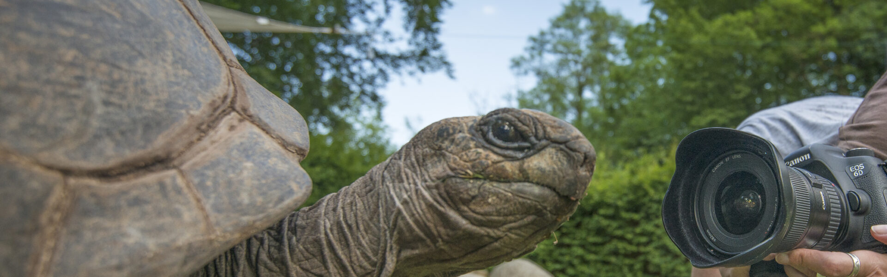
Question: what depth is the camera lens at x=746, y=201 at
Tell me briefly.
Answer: Estimated at 0.470 m.

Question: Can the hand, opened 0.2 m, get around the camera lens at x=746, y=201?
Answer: yes

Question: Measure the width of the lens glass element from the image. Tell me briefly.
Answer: 0.048 m wide.

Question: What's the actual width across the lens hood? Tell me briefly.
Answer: It's about 0.111 m across.

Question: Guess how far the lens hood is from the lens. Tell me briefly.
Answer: The lens hood sits about 0.515 m away.

